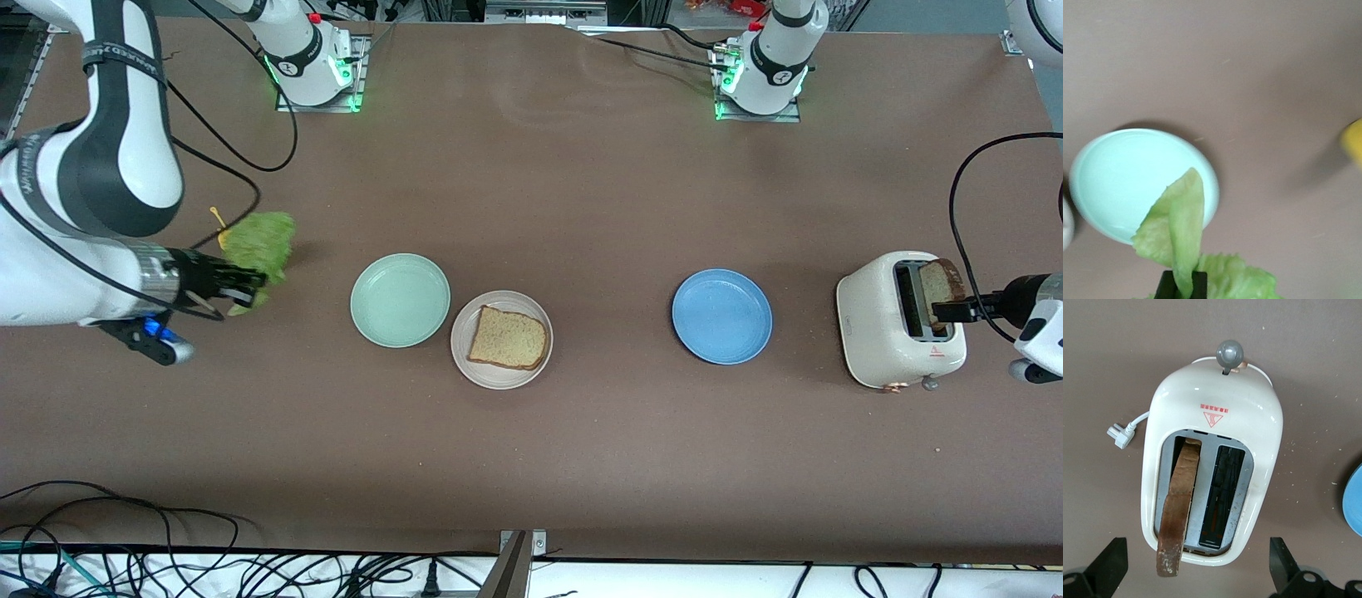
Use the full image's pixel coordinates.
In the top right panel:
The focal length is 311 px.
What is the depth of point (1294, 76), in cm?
37.3
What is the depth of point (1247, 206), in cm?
47.7
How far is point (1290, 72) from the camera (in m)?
0.371
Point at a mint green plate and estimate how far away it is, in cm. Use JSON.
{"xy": [1120, 185], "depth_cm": 45.4}
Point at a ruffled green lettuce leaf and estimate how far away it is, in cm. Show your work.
Position in the image: (1177, 224)
Opposite edges: (1136, 231), (1201, 238)
Apparent span = √((1201 - 1136)² + (238 - 231)²) = 65 px
Physical span ≈ 3.4 cm
Distance = focal length · physical span / apparent span = 311 · 3.4 / 65 = 16.3 cm
